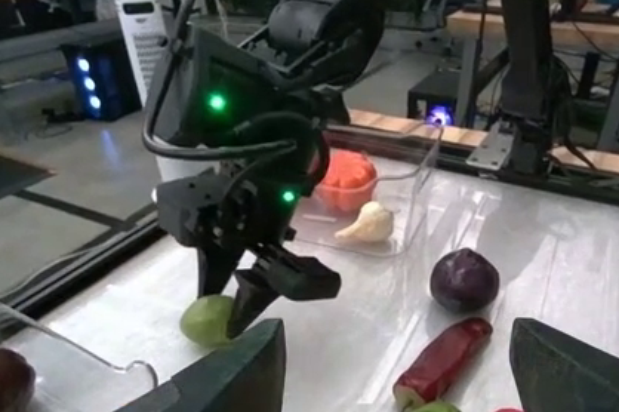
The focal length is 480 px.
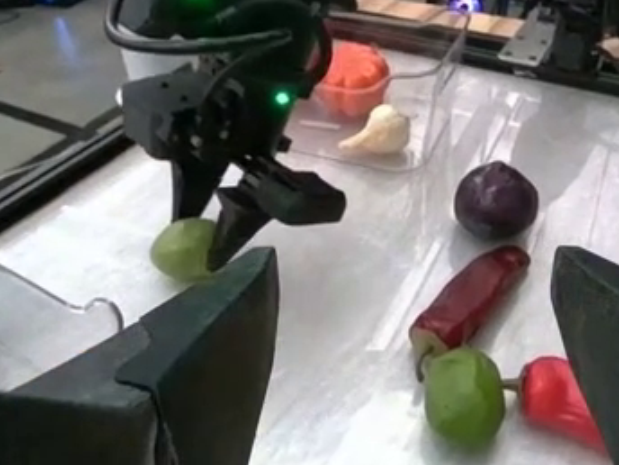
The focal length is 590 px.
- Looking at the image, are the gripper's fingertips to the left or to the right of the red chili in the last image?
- Left.
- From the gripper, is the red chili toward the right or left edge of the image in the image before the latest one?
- Right.
